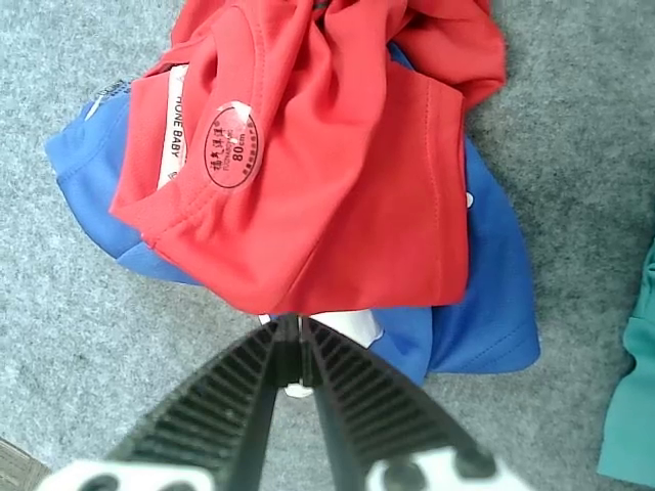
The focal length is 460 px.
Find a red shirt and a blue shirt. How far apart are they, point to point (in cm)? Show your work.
Red shirt: at (328, 153), depth ≈ 18.0 cm
Blue shirt: at (481, 308), depth ≈ 23.1 cm
Gap across the image ≈ 10.2 cm
Depth gap = 23.1 - 18.0 = 5.1 cm
Total distance = sqrt(gap across the image^2 + depth gap^2) = sqrt(10.2^2 + 5.1^2) = 11.4 cm
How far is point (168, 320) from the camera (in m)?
0.300
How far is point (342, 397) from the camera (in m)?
0.097
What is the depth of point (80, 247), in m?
0.311
